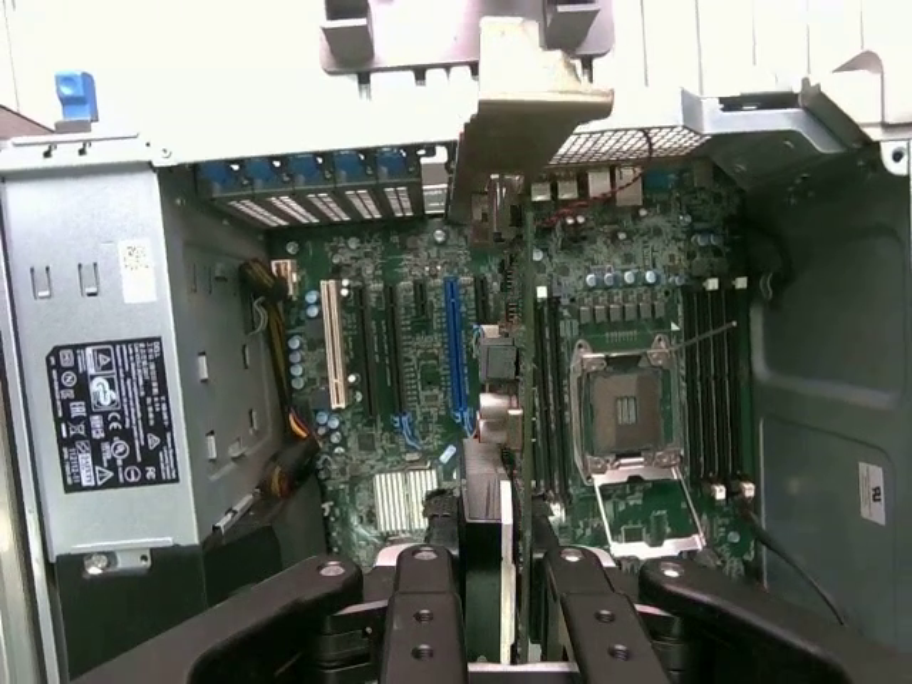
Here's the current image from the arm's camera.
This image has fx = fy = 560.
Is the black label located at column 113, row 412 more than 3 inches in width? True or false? false
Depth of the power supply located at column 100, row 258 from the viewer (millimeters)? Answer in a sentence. Relative to the camera, the power supply located at column 100, row 258 sits at a depth of 236 millimeters.
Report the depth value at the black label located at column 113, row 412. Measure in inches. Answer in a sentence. Measured from the camera, the black label located at column 113, row 412 is 9.5 inches away.
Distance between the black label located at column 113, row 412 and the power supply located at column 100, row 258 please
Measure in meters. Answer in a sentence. The vector from the black label located at column 113, row 412 to the power supply located at column 100, row 258 has a length of 0.066 meters.
